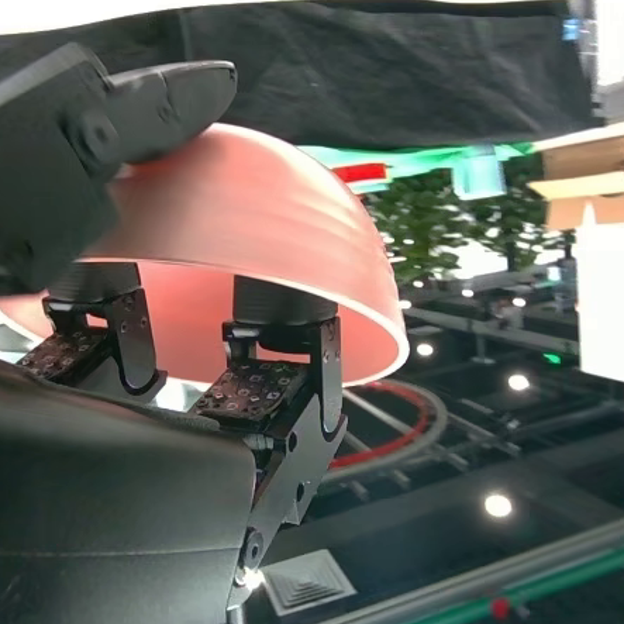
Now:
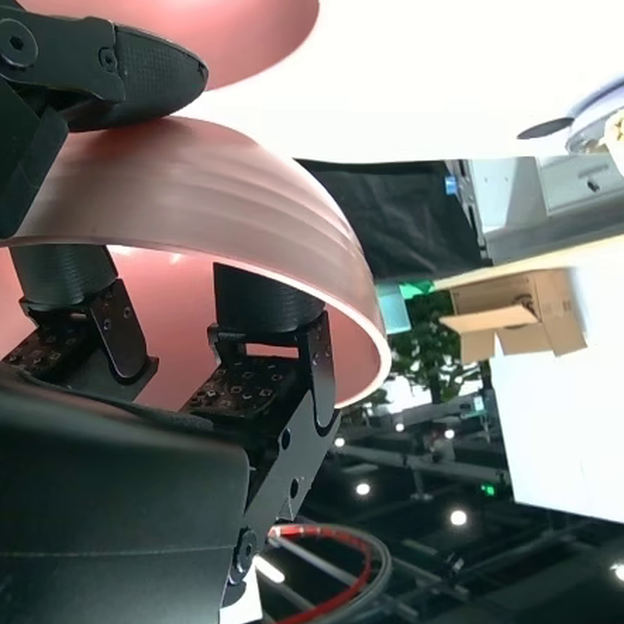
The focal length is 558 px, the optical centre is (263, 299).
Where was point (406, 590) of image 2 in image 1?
[458, 442]
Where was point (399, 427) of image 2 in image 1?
[467, 293]
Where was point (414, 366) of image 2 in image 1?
[491, 233]
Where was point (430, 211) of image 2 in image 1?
[542, 61]
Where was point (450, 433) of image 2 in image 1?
[520, 301]
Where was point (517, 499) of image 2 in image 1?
[583, 369]
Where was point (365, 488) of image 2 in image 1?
[427, 348]
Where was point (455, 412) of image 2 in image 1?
[528, 280]
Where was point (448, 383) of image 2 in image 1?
[526, 251]
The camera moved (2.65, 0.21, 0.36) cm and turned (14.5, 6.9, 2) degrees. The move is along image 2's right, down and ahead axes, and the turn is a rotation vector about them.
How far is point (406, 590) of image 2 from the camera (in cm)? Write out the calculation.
Match in image 1: (458, 442)
Lens distortion: small
Without the rotation = (458, 442) rotated by (-14.5, -6.9, -2) degrees = (408, 591)
Disparity in x = 408 − 406 = 2 px, too small to triangulate
Depth ≈ 425.5 cm
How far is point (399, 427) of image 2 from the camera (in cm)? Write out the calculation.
Match in image 1: (467, 293)
Lens distortion: small
Without the rotation = (467, 293) rotated by (-14.5, -6.9, -2) degrees = (400, 429)
Disparity in y = 429 − 427 = 2 px, too small to triangulate
Depth ≈ 560.6 cm
